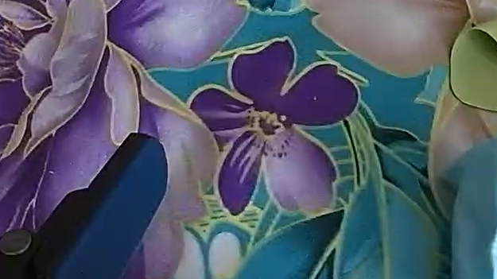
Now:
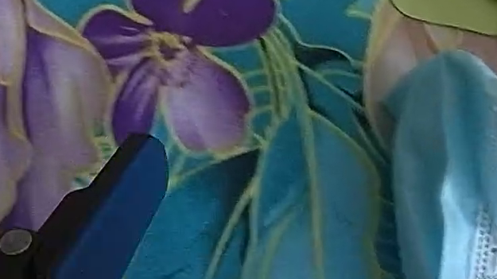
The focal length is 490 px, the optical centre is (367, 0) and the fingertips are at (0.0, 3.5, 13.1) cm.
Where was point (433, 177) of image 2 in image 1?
[485, 236]
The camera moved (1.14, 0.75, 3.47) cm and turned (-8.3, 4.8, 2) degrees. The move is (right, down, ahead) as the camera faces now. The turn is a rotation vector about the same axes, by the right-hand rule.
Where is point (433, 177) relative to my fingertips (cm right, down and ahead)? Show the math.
Match in image 1: (485, 236)
Lens distortion: too large to triangulate
Depth by eye ≈ 12.5 cm
Right of the camera ≈ 1.8 cm
Down from the camera ≈ 4.8 cm
From the fingertips = (right, down, depth) - fingertips = (1.8, 4.8, 12.5) - (0.0, 3.5, 13.1) = (1.8, 1.3, -0.6) cm
If I closed now, would that point be between the fingertips? maybe
